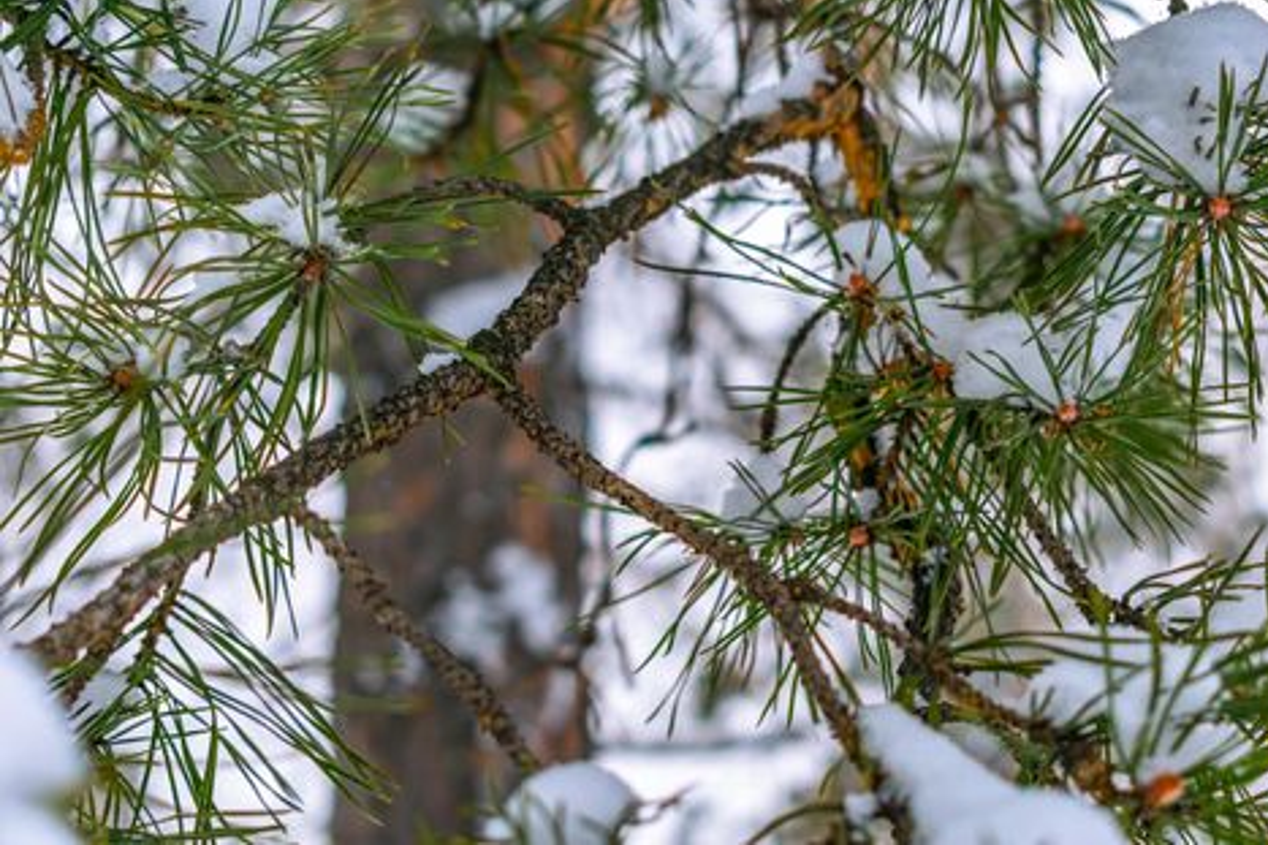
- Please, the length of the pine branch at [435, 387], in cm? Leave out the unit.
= 29.8
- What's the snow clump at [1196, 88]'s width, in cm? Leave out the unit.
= 5.8
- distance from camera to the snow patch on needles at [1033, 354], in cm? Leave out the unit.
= 85.0
